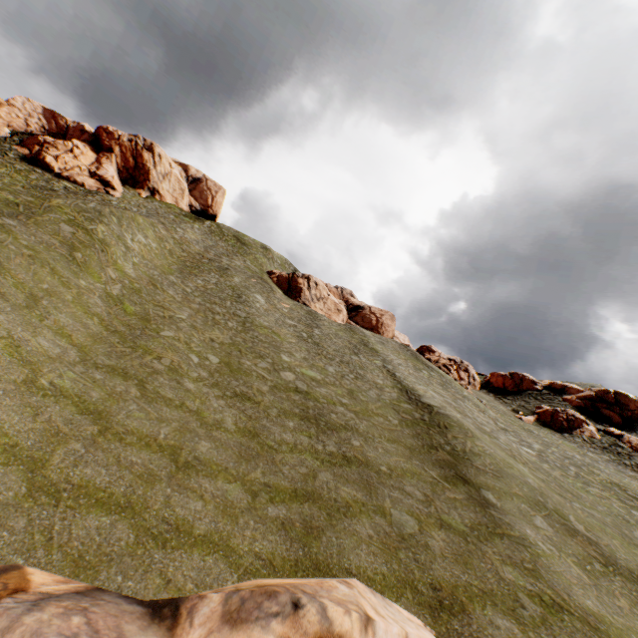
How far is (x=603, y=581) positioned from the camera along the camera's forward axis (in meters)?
14.1

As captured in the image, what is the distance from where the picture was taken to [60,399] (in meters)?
11.8

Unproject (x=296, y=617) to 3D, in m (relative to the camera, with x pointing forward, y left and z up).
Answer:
(6.20, 0.44, -5.81)

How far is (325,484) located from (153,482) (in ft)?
23.2

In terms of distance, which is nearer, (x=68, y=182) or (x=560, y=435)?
(x=560, y=435)

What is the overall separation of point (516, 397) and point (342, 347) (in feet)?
119

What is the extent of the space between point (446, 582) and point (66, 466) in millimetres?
12970

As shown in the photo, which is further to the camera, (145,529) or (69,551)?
(145,529)

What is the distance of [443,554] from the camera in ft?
40.1

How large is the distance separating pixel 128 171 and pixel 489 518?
7138 centimetres

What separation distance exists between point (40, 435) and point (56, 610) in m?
7.60

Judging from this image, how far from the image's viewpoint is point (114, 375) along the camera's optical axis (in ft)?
48.8

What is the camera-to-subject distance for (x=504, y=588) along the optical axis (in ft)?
37.5

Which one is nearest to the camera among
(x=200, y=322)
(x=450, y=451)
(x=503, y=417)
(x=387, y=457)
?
(x=387, y=457)

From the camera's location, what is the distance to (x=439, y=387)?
123 feet

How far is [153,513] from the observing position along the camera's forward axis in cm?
962

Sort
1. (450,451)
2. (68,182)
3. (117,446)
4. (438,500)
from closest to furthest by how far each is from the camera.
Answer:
(117,446) < (438,500) < (450,451) < (68,182)

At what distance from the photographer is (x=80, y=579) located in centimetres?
723

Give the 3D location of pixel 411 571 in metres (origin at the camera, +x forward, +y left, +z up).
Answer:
(11.12, -3.22, -8.81)

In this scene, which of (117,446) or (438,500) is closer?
(117,446)

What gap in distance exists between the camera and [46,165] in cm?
4734

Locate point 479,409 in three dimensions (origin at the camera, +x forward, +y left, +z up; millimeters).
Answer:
(37812, -19083, -10694)

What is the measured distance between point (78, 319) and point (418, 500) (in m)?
19.4
